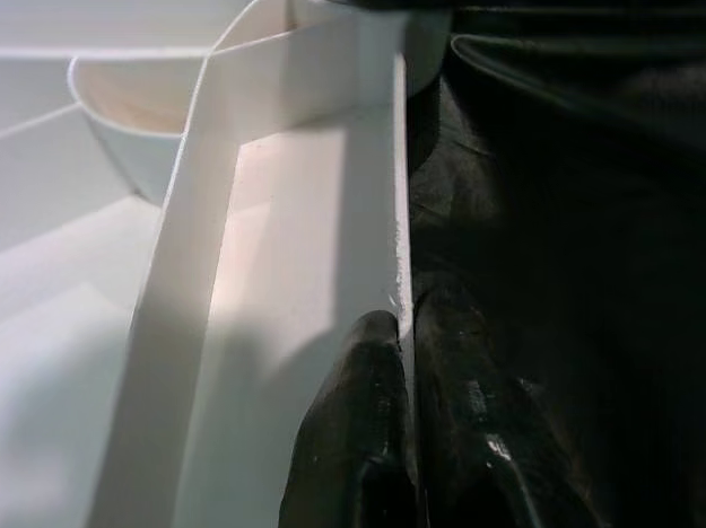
In this picture, how far from the camera is the point at (363, 131)?
18.3 centimetres.
Length of the straight line joining the point at (311, 281) and the point at (110, 235)?
Just about 10.0 centimetres.
Can you tell if the point at (110, 235) is closer to the camera than the point at (443, 313)?
no
how far away is the point at (260, 191) from the camera in this shot
Around 18.4 centimetres.
Based on this photo, what's the distance between the point at (81, 107) and the point at (443, 313)?
~16.3 centimetres
Determine the distance from the point at (321, 432) to the point at (260, 191).
About 13.6 centimetres apart.
